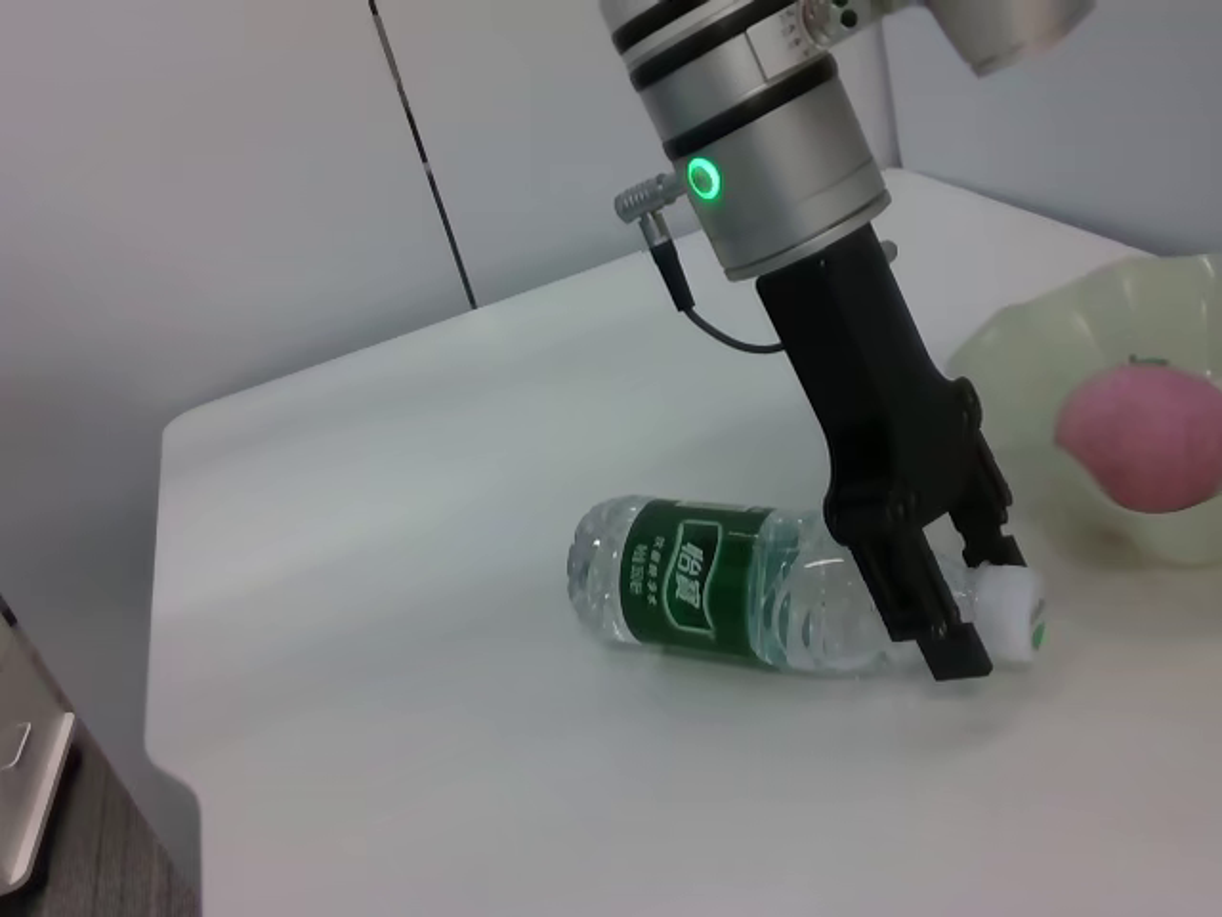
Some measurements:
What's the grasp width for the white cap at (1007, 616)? Approx. 2.2 cm
